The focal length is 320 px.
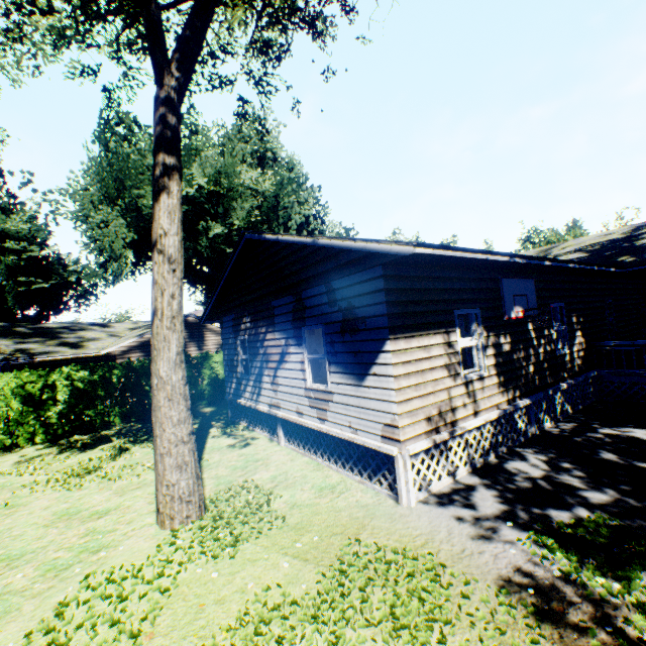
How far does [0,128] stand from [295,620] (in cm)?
2083

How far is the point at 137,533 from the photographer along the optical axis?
19.5 ft

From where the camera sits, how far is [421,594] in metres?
3.98

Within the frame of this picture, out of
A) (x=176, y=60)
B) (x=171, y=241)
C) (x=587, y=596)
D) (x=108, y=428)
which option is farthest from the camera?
(x=108, y=428)

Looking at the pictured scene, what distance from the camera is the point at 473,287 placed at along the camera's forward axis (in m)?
7.71

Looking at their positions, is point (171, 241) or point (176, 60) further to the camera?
point (176, 60)

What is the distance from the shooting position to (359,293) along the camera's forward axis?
21.6ft

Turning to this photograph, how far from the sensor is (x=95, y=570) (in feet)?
16.3

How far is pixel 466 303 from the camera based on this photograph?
749 centimetres

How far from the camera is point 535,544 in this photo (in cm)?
464

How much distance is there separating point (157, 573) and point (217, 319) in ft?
36.3

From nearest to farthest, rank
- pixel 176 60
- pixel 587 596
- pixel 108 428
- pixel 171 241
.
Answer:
pixel 587 596
pixel 171 241
pixel 176 60
pixel 108 428

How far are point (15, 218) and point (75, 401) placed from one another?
3361 cm

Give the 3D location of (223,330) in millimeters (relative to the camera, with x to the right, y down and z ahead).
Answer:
(-4333, 330, 14078)

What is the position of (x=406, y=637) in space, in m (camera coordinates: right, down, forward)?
(0.87, 3.30, 3.39)

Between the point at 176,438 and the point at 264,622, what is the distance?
341 cm

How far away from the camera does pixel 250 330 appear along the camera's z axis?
11508 millimetres

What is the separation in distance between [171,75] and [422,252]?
6.42 m

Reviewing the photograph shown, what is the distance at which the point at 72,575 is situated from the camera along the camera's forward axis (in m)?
4.96

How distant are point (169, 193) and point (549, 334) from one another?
10.9 m

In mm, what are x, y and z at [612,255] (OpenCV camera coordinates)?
(10450, -2426, 11672)

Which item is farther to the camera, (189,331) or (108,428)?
(189,331)

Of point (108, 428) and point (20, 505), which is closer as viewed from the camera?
point (20, 505)
